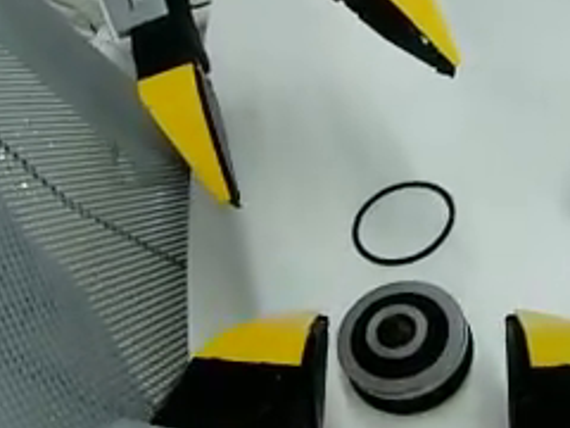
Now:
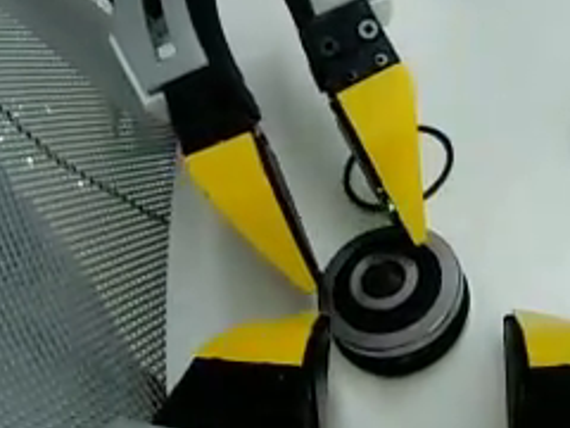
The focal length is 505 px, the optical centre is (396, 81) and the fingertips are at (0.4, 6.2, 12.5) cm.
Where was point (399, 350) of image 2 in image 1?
[410, 394]
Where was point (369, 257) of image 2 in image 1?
[383, 311]
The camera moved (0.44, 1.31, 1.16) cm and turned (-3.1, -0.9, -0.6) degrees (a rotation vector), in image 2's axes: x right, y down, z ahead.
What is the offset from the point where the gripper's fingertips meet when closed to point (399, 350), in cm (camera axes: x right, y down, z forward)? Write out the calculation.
Same point in image 1: (410, 394)
Lens distortion: too large to triangulate
Depth ≈ 11.5 cm
Right of the camera ≈ 0.1 cm
Down from the camera ≈ 6.8 cm
Offset = (right, down, depth) - fingertips = (0.1, 6.8, 11.5) - (0.4, 6.2, 12.5) = (-0.3, 0.6, -1.0) cm
Would the fingertips close on that exact spot? yes
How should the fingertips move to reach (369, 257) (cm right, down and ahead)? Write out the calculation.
Same point in image 1: (383, 311)
Lens distortion: too large to triangulate
Depth ≈ 13.5 cm
Right of the camera ≈ -0.8 cm
Down from the camera ≈ 4.9 cm
Offset = (right, down, depth) - fingertips = (-0.8, 4.9, 13.5) - (0.4, 6.2, 12.5) = (-1.2, -1.3, 1.0) cm
Would the fingertips close on that exact spot? maybe
